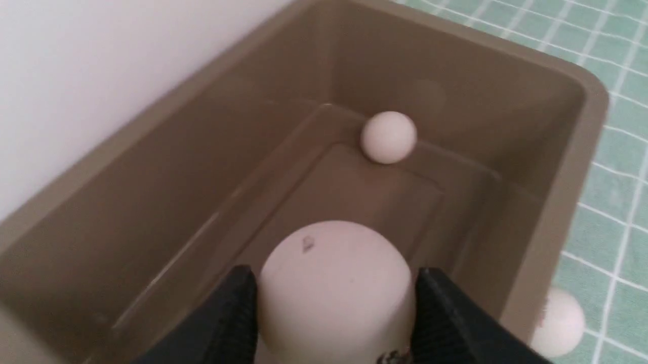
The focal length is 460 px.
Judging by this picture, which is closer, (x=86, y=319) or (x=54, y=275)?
(x=54, y=275)

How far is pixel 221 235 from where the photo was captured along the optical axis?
12.44 inches

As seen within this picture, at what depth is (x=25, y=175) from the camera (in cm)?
21.9

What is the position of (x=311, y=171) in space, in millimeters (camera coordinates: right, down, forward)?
(-11, -13, 353)

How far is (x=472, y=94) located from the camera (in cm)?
33.7

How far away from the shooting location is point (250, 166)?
13.28 inches

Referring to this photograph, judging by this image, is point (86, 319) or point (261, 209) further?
point (261, 209)

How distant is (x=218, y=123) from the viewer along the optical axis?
0.289 meters

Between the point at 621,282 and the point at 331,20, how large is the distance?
27.4 centimetres

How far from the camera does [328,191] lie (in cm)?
34.2

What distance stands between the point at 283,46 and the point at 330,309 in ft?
0.842

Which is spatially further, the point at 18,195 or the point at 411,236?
the point at 411,236

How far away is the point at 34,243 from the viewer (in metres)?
0.210

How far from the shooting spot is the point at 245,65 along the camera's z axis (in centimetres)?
29.2

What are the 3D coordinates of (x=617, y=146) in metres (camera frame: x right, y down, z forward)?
(0.240, -0.034, 0.377)

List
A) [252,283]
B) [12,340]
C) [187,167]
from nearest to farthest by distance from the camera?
[252,283] → [12,340] → [187,167]

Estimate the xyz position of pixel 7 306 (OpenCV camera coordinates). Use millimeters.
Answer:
(-139, 52, 200)

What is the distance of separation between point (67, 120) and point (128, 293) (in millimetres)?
109

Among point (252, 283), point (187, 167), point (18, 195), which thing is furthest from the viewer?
point (187, 167)

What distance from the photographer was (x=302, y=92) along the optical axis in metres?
0.361

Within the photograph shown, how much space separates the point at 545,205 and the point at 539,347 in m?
0.084

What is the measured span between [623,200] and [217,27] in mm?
315

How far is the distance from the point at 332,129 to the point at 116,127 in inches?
6.94
